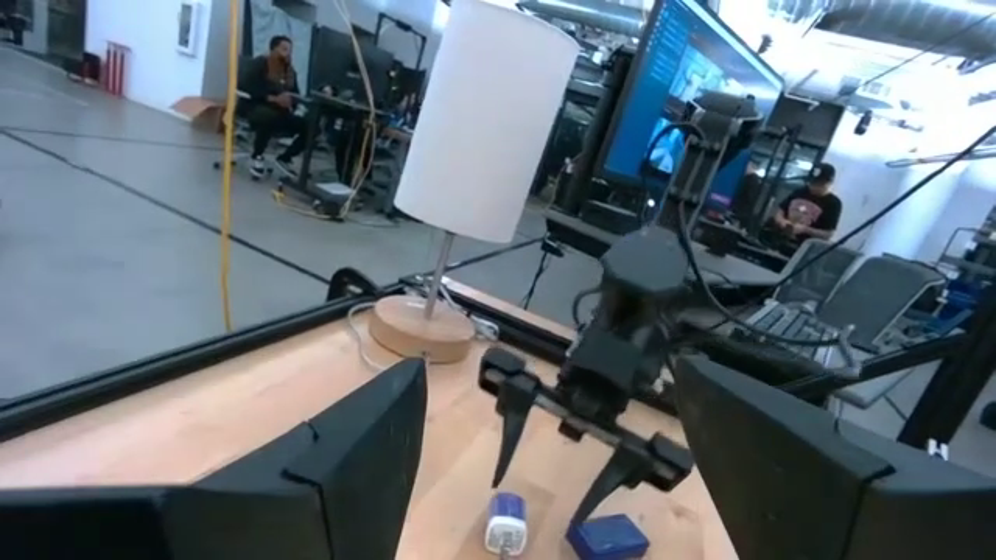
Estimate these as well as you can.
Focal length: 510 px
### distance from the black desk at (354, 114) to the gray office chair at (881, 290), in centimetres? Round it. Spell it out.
Four hundred twenty-six centimetres

